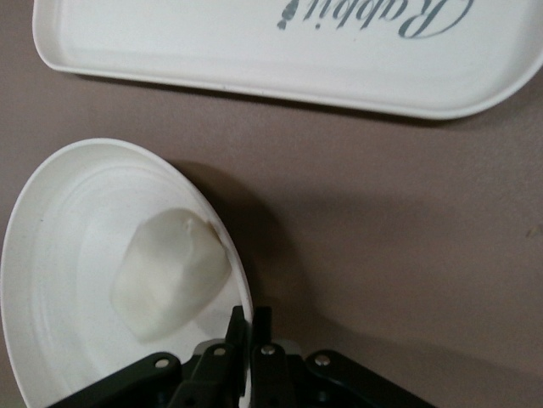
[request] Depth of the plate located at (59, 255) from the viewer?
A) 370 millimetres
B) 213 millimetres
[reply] B)
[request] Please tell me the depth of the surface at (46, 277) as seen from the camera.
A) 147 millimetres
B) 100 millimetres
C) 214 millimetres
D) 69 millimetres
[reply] C)
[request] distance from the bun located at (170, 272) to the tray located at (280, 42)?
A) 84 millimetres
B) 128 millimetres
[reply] B)
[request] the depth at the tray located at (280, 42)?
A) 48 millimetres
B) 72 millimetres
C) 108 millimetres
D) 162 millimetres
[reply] D)
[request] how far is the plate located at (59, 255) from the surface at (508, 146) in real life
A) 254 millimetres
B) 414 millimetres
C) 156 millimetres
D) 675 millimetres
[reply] A)
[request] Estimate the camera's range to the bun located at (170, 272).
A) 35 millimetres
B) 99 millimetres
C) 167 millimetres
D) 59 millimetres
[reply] C)
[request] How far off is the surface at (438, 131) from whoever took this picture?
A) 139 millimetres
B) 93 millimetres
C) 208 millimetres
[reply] A)
